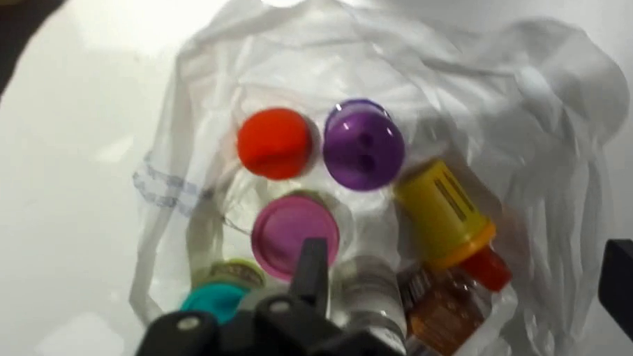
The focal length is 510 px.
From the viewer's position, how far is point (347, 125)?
276mm

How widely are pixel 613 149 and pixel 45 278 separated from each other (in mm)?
401

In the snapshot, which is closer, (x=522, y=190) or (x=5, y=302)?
(x=522, y=190)

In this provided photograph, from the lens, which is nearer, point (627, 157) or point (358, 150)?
point (358, 150)

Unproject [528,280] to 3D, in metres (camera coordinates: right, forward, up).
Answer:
(0.142, 0.329, -0.068)

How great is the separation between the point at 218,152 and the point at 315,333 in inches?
8.27

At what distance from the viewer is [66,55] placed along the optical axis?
33.3cm

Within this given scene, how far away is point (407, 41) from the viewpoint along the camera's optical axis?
1.050ft

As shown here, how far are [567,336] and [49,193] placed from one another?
1.168 feet

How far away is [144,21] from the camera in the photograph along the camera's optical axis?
32.5 centimetres

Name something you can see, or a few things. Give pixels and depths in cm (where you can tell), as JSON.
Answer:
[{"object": "purple container", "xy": [364, 149], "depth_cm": 27.7}, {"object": "yellow bagged tub", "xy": [445, 210], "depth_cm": 29.9}, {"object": "pink-lidded tub", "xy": [294, 231]}, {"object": "teal-lidded tub", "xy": [217, 302], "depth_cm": 30.5}, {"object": "red ball", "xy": [273, 144], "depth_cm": 30.2}]

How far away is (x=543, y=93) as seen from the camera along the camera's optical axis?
324 millimetres

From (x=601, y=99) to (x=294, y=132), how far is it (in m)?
0.203

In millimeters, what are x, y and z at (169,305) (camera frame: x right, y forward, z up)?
(-85, 310, -75)

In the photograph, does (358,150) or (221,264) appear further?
(221,264)

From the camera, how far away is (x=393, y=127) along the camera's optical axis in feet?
0.908

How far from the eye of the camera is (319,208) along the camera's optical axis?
29.2 cm

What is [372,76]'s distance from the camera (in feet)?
1.039
